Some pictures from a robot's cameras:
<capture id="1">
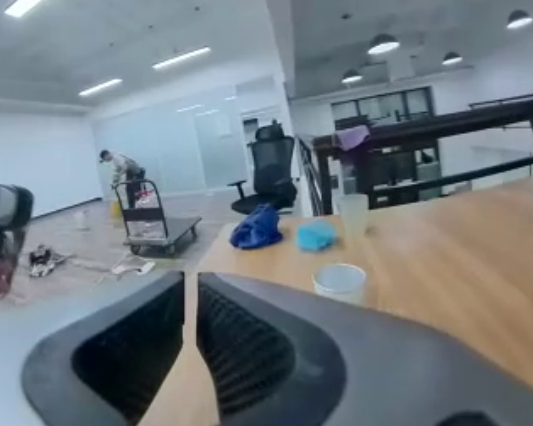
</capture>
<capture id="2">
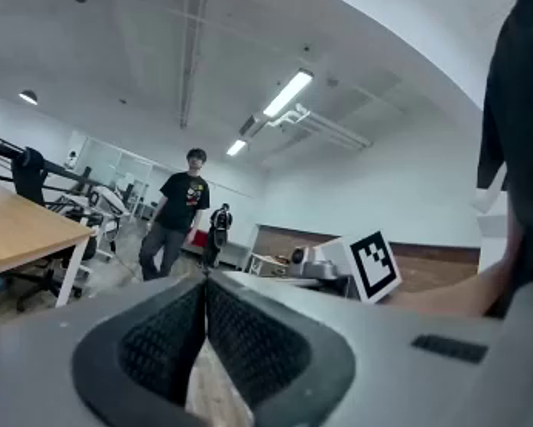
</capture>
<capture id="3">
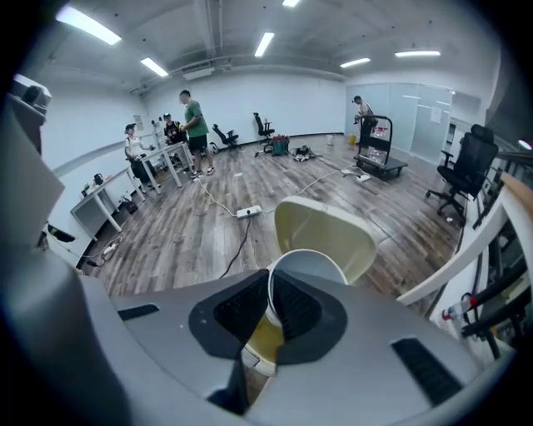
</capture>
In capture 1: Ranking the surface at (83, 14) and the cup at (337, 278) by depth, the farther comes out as the surface at (83, 14).
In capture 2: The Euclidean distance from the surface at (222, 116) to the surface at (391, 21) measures 4.32 metres.
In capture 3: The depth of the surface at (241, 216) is 1.13 metres.
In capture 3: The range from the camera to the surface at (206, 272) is 0.73 metres.
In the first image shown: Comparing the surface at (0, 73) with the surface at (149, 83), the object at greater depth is the surface at (149, 83).
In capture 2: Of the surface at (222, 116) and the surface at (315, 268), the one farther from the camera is the surface at (222, 116).
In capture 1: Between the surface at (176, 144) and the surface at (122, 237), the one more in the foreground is the surface at (122, 237).
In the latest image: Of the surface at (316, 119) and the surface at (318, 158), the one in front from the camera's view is the surface at (318, 158).
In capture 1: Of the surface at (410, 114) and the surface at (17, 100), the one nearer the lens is the surface at (17, 100).
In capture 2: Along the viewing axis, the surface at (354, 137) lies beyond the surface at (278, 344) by 3.29 metres.
